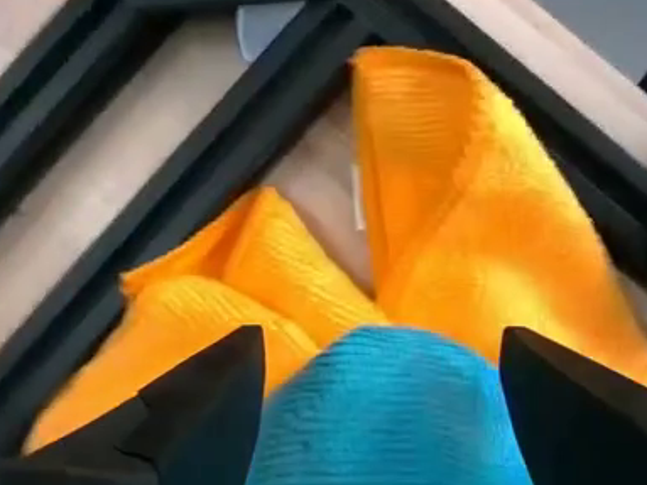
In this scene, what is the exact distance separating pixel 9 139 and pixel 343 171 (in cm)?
10.2

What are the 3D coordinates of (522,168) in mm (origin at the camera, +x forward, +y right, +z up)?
(141, 52, 19)

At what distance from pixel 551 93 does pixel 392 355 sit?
90 mm

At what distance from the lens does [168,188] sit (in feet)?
0.52

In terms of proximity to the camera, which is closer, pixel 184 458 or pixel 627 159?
pixel 184 458

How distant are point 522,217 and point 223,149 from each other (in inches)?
3.41

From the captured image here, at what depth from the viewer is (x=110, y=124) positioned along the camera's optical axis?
0.18 m

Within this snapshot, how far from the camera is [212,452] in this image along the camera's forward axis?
0.239 ft

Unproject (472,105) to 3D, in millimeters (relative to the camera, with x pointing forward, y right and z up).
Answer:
(144, 39, 36)

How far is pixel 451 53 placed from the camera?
0.16 meters

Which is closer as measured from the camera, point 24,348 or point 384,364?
point 384,364

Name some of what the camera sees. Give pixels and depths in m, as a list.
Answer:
- orange towel (446,205): 0.146 m

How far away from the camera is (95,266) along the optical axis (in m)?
0.16

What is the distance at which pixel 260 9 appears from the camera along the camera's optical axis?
0.542ft

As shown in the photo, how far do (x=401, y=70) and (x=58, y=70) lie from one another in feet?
0.34

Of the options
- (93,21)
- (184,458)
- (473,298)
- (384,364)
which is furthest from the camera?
(93,21)

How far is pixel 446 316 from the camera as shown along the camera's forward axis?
0.465 feet

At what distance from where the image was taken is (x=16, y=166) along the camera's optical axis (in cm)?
17.1
